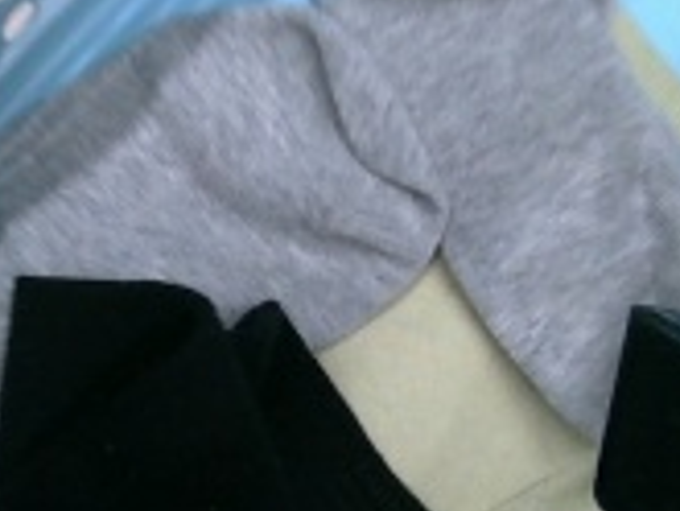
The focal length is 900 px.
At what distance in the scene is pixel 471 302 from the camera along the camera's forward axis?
186 millimetres

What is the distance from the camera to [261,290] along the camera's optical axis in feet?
0.580

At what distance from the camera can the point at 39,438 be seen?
0.136 m

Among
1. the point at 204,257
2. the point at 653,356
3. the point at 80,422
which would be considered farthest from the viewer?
the point at 204,257

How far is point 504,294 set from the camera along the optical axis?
18.5cm

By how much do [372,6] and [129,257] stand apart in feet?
0.241

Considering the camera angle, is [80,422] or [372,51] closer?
[80,422]

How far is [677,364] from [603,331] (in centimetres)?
8.8

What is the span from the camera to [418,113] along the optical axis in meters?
0.190

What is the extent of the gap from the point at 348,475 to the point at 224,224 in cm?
5.5

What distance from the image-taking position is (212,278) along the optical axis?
0.175 m

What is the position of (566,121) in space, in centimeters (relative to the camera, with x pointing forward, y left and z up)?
(18.7, -4.2, 2.5)

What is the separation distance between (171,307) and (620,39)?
0.120 m

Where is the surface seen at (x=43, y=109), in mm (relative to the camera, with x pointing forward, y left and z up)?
(178, 60, 30)

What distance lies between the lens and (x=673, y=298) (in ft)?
0.586

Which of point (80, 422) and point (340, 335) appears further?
point (340, 335)

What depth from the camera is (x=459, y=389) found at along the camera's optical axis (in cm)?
18.5
